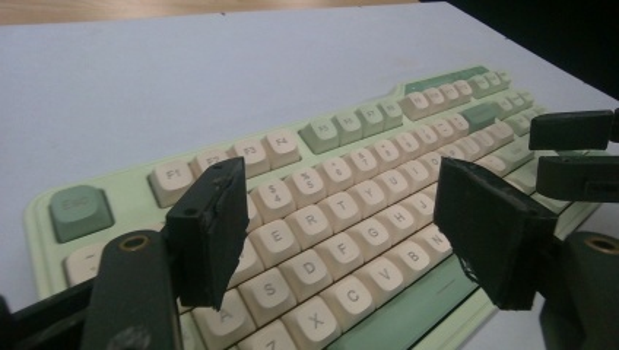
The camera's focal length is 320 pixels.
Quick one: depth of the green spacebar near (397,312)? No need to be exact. 131 mm
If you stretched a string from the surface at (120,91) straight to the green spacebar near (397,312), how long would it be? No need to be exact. 229 mm
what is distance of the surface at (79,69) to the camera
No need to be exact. 233 mm
